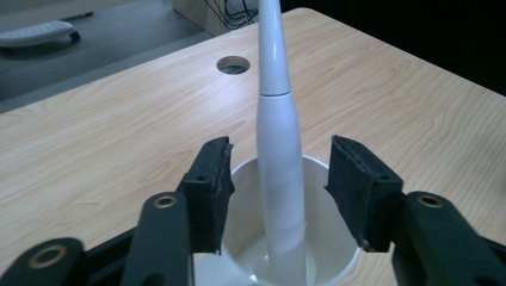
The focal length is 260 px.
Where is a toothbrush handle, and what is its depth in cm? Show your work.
Pixel: (278, 179)
Edge pixels: (257, 145), (300, 141)
Size in pixels = √((300 - 257)² + (145 - 141)²) = 43 px
True size ≈ 2.1 cm
Distance from the camera = focal length · true size / size in pixels = 260 · 2.1 / 43 = 12.7 cm
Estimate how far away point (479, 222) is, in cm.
23.4
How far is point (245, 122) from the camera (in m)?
0.308
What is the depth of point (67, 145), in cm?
27.9
